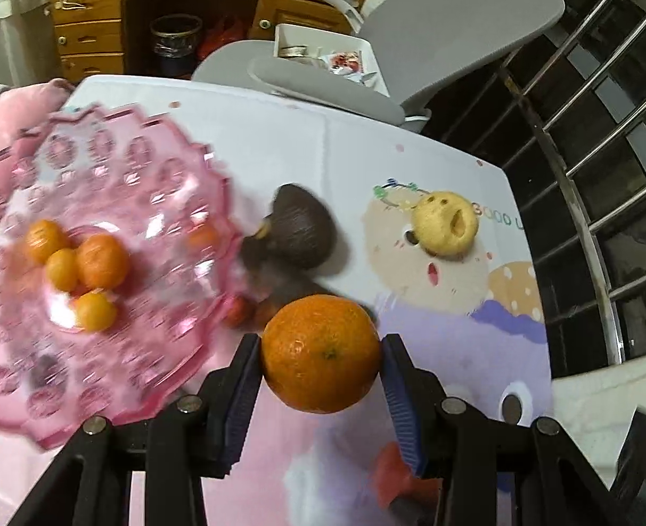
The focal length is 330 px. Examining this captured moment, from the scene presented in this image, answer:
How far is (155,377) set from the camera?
0.557ft

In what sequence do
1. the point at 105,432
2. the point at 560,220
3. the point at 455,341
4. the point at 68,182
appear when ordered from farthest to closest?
the point at 560,220 > the point at 455,341 > the point at 68,182 > the point at 105,432

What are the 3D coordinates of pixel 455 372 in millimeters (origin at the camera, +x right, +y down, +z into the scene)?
(133, 110, 299)

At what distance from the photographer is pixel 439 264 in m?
0.346

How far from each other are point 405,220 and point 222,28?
1265mm

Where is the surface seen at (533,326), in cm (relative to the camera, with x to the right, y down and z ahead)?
(27.3, 8.3, 36.0)

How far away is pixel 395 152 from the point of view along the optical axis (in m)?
0.401

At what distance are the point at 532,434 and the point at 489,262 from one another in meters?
0.350

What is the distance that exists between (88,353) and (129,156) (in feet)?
0.555

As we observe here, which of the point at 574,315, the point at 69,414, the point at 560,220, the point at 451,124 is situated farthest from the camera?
the point at 451,124

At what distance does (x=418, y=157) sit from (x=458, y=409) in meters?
0.393

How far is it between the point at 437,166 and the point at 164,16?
4.603ft

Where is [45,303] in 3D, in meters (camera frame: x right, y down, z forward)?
(-0.236, 0.035, 0.204)

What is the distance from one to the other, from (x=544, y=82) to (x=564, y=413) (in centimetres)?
61.2

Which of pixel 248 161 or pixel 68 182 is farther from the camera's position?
pixel 248 161

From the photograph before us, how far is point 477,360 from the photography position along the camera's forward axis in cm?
31.2

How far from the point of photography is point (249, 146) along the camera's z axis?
333 millimetres

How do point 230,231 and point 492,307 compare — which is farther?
point 492,307

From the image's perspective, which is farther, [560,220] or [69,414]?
[560,220]

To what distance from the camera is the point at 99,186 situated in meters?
0.244

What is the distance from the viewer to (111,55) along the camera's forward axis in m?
0.866

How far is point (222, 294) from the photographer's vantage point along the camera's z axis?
195 mm

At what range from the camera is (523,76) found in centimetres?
54.5
